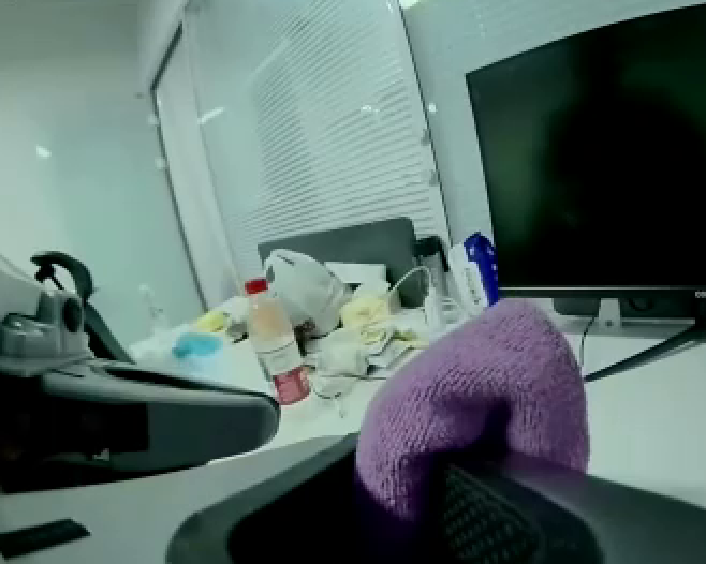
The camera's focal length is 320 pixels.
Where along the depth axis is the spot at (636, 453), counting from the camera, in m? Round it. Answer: That's 0.24 meters.
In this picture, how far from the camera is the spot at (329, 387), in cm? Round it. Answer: I'd say 55 centimeters.
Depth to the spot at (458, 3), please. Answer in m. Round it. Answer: Maybe 0.51 meters.
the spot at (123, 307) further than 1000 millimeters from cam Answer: Yes
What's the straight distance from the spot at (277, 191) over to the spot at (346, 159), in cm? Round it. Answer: Around 38 centimeters, point to point.
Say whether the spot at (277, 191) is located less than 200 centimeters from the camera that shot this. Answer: Yes
